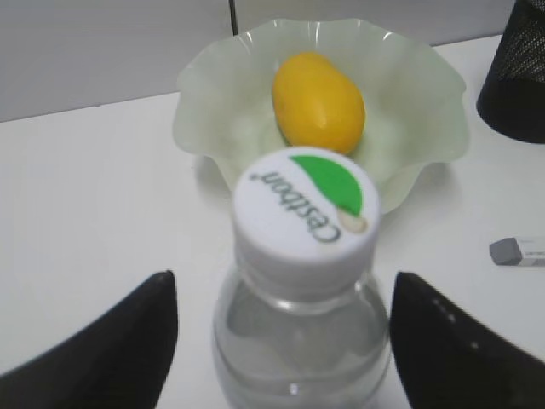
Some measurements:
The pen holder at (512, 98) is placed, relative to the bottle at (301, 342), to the right in this shot.
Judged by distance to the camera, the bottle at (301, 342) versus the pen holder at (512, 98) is closer.
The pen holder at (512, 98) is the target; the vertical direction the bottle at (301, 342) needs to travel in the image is up.
